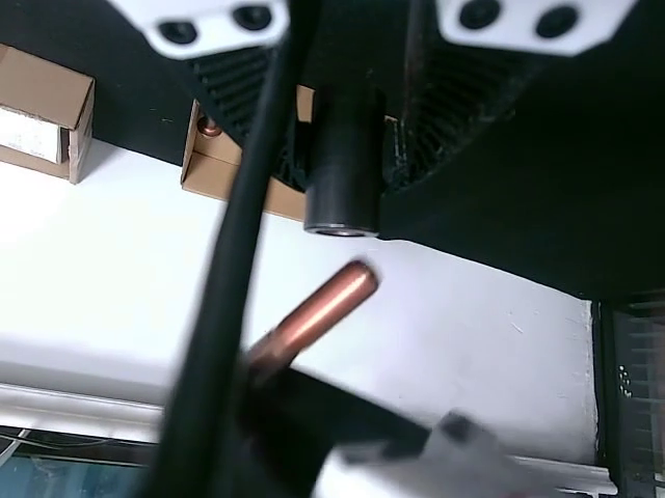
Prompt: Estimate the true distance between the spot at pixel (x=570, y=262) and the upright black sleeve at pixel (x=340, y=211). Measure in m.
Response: Approximately 0.572 m.

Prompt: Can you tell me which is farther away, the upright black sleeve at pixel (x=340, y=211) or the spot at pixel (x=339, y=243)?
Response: I'd go with the spot at pixel (x=339, y=243).

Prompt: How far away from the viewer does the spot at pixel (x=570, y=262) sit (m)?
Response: Estimated at 0.589 m.

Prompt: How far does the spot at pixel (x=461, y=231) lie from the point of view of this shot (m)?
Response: I'd say 0.552 m.

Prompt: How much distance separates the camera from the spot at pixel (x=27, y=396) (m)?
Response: Approximately 0.370 m.

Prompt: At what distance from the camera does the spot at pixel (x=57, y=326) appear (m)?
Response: It's about 0.415 m away.

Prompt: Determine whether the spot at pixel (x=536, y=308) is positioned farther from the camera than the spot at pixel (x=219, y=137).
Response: Yes

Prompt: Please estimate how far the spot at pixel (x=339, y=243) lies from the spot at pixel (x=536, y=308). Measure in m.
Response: Estimated: 0.304 m.

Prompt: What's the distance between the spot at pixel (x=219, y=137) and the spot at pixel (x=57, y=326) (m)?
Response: Approximately 0.221 m.

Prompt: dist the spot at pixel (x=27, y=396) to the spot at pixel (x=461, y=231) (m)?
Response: About 0.457 m apart.

